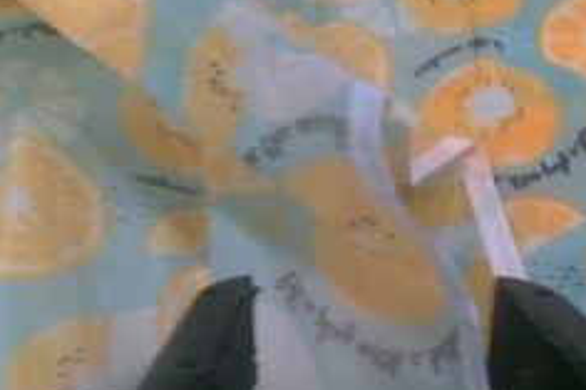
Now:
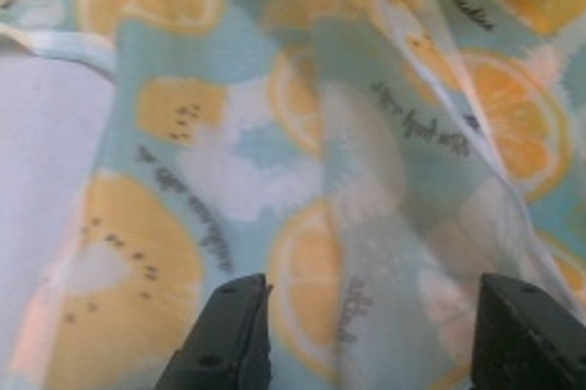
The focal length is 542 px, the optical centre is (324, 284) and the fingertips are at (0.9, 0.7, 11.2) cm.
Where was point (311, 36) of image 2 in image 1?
[203, 252]
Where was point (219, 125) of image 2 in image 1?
[106, 364]
